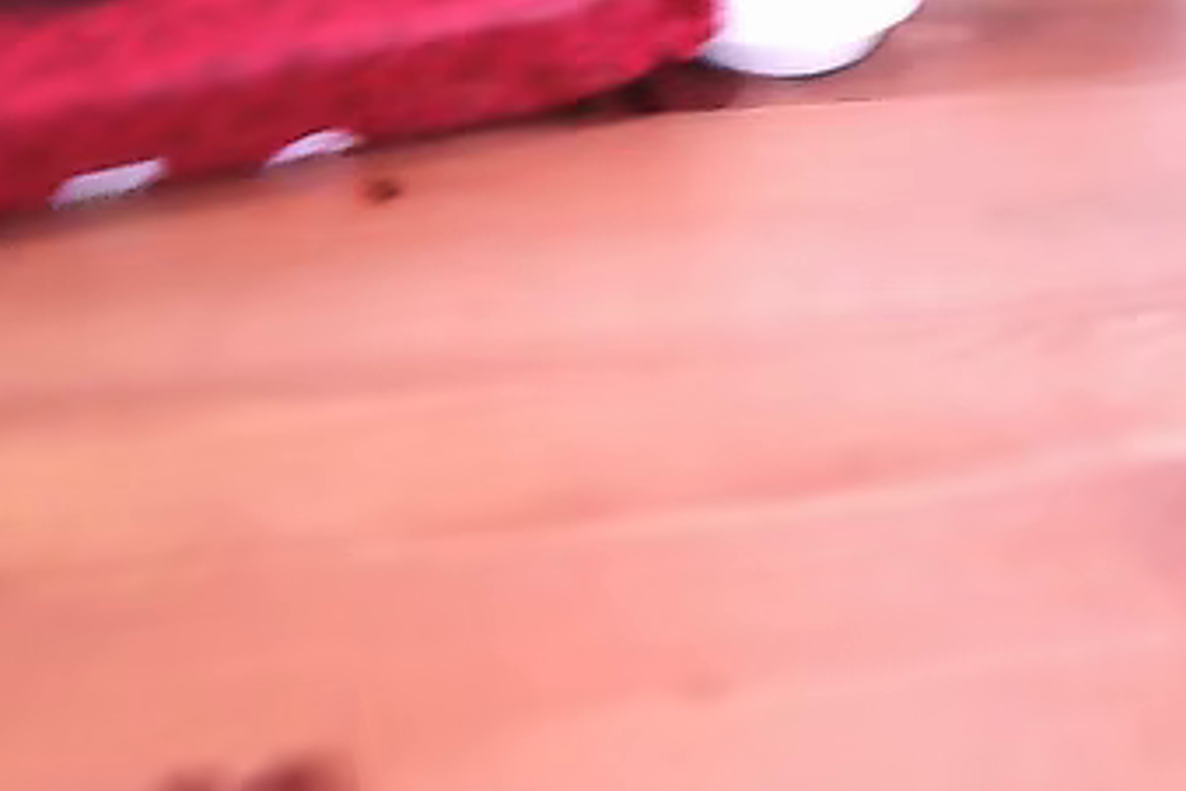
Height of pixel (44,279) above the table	0 mm.
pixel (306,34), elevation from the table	42 mm.
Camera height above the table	265 mm.
